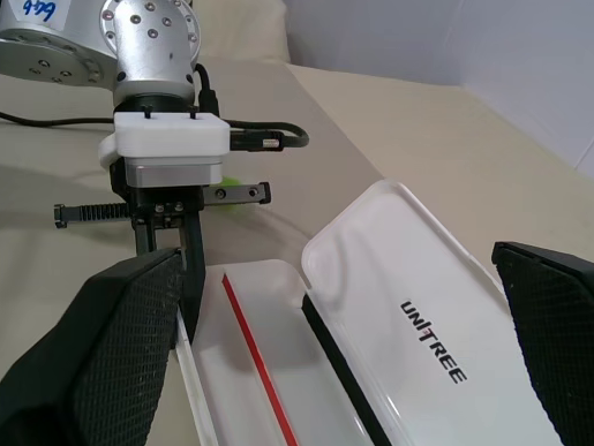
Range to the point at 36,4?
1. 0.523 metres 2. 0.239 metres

2. 0.239 metres

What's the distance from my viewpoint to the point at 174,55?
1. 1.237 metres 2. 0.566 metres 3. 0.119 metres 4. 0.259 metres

4. 0.259 metres

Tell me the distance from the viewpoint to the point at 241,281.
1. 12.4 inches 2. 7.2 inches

1. 12.4 inches

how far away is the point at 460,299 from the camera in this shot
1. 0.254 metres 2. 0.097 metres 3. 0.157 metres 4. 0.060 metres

1. 0.254 metres

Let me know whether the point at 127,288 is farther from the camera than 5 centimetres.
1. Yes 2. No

1. Yes

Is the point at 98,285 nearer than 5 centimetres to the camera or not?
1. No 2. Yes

1. No

